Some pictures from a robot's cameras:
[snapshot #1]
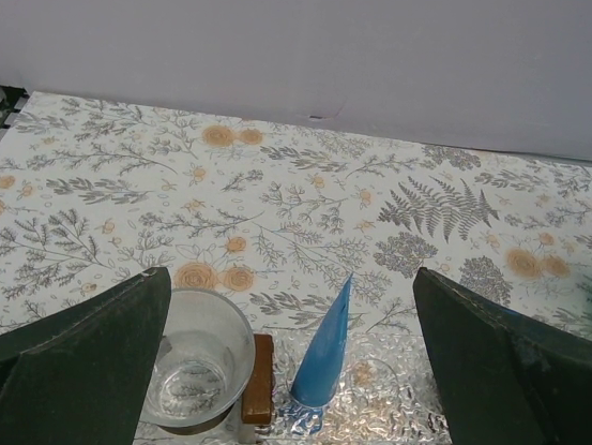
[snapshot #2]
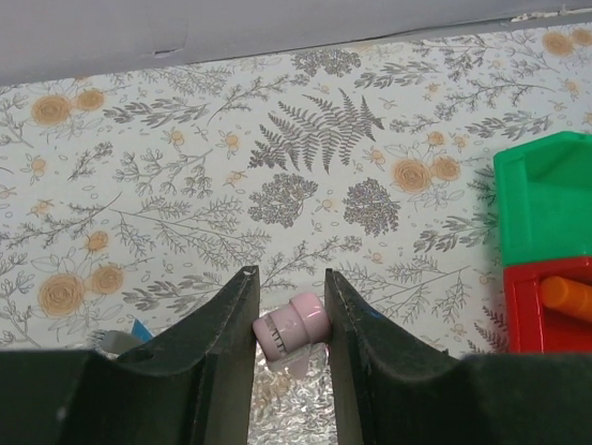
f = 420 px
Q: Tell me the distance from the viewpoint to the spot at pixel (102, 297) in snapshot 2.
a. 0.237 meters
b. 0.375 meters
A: b
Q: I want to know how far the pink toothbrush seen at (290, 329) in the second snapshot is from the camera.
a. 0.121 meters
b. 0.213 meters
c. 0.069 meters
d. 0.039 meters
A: a
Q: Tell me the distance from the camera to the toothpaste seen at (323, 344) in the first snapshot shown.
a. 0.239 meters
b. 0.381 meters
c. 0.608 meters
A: a
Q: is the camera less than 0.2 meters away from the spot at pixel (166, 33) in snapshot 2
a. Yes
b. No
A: b
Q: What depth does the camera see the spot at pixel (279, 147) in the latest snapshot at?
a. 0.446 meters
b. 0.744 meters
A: a
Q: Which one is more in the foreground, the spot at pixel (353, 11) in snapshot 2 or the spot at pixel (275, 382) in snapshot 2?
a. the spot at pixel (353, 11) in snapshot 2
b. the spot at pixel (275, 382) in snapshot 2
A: b
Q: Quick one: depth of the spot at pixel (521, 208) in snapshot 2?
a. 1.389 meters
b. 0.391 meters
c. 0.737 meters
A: b
